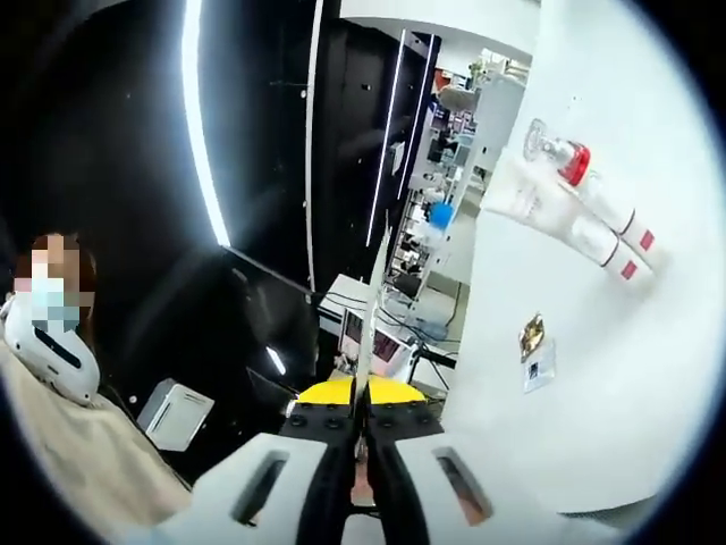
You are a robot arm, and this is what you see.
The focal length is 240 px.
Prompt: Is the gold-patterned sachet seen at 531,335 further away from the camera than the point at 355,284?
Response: No

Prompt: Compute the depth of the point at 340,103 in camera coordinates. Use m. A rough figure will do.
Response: Maybe 2.8 m.

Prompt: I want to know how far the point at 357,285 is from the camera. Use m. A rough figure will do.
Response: That's 5.0 m.

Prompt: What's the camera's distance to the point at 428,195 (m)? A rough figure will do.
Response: About 5.2 m from the camera.

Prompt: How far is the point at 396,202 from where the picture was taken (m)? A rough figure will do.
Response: 5.9 m or so.

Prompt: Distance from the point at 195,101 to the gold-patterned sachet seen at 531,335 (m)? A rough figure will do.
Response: Roughly 2.0 m.

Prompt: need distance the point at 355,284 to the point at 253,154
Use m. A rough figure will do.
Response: About 3.4 m apart.

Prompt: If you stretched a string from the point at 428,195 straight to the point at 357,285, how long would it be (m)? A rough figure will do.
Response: Roughly 2.6 m in a straight line.

